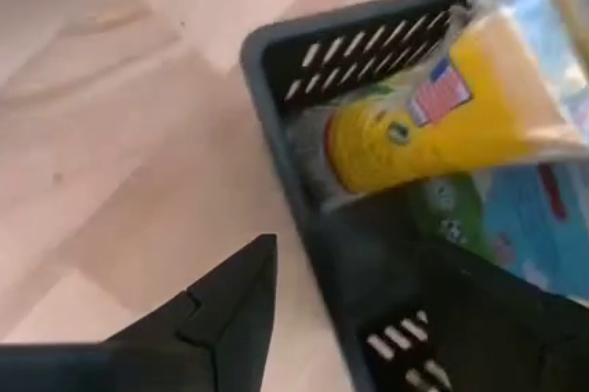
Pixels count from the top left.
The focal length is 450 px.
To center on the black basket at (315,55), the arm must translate left.
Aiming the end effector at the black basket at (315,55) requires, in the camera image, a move up.
